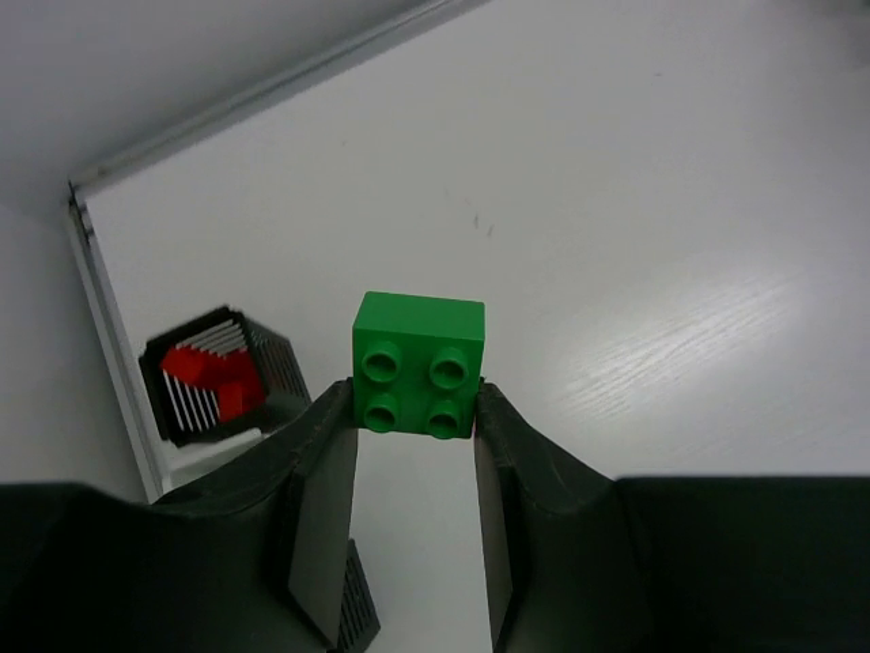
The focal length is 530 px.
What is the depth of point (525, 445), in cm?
9.5
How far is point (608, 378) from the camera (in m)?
0.447
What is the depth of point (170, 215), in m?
0.533
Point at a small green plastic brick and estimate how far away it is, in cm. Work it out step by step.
Location: (418, 346)
Edges: (409, 431), (422, 297)
Apparent span = √((422 − 409)² + (431 − 297)²) = 135 px
Real span ≈ 3.5 cm
Distance = focal length × real span ÷ apparent span = 530 × 3.5 ÷ 135 = 13.7 cm
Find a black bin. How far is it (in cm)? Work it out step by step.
Location: (192, 411)
Edges: (150, 401), (292, 353)
Apparent span = √((292 − 150)² + (401 − 353)²) = 150 px
Real span ≈ 11.7 cm
Distance = focal length × real span ÷ apparent span = 530 × 11.7 ÷ 150 = 41.3 cm
